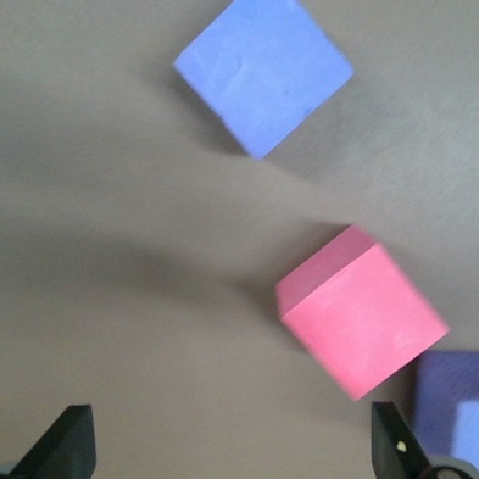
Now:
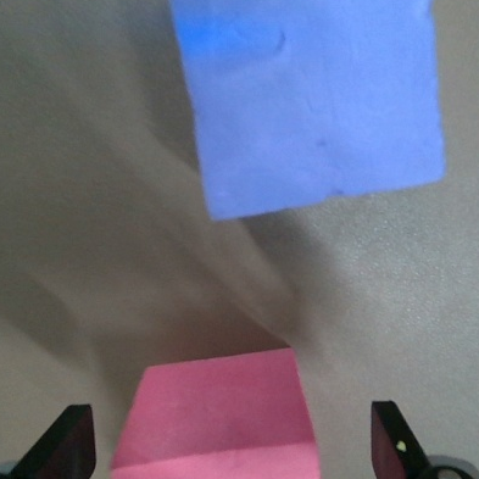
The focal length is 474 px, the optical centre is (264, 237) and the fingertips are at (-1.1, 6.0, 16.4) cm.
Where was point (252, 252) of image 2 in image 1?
[297, 182]
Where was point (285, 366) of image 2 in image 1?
[353, 232]
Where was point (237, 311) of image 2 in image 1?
[308, 221]
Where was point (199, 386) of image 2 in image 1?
[309, 269]
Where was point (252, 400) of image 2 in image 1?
[340, 253]
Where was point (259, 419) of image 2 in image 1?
[346, 256]
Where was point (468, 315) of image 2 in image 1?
[446, 142]
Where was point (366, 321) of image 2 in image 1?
[388, 182]
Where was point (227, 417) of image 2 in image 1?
[329, 266]
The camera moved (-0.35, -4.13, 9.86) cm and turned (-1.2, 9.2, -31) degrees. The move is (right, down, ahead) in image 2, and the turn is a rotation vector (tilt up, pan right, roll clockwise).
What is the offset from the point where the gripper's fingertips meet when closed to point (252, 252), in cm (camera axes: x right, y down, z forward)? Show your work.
In image 1: (297, 182)
Lens distortion: small
With the camera's turn undone = (297, 182) rotated by (1.2, -9.2, 31) degrees = (251, 177)
Disparity in y = 177 - 252 = -75 px
Pixels from centre = 177 - 237 = -60 px
Depth = (focal length · move down - pixels from centre · move ahead) / disparity = (474 · (-4.13) - (-60) · 9.86) / (-75) = (-1957.62 - (-591.6)) / (-75) = -1366.02 / (-75) = 18.2 cm
Right of the camera = (x - centre x) · depth / focal length = (252 - 264) · 18.2 / 474 = -0.5 cm
Down from the camera = (y - centre y) · depth / focal length = (252 - 237) · 18.2 / 474 = 0.6 cm
From the fingertips = (right, down, depth) - fingertips = (-0.5, 0.6, 18.2) - (-1.1, 6.0, 16.4) = (0.6, -5.4, 1.8) cm
If I closed now, would that point be between the fingertips? no
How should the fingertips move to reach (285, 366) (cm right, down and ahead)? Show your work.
In image 1: (353, 232)
Lens distortion: small
With the camera's turn undone = (353, 232) rotated by (1.2, -9.2, 31) degrees = (272, 249)
Disparity in y = 249 - 366 = -117 px
Pixels from centre = 249 - 237 = 12 px
Depth = (focal length · move down - pixels from centre · move ahead) / disparity = (474 · (-4.13) - 12 · 9.86) / (-117) = (-1957.62 - 118.32) / (-117) = -2075.94 / (-117) = 17.7 cm
Right of the camera = (x - centre x) · depth / focal length = (285 - 264) · 17.7 / 474 = 0.8 cm
Down from the camera = (y - centre y) · depth / focal length = (366 - 237) · 17.7 / 474 = 4.8 cm
From the fingertips = (right, down, depth) - fingertips = (0.8, 4.8, 17.7) - (-1.1, 6.0, 16.4) = (1.9, -1.2, 1.3) cm
If I closed now, would that point be between the fingertips? no
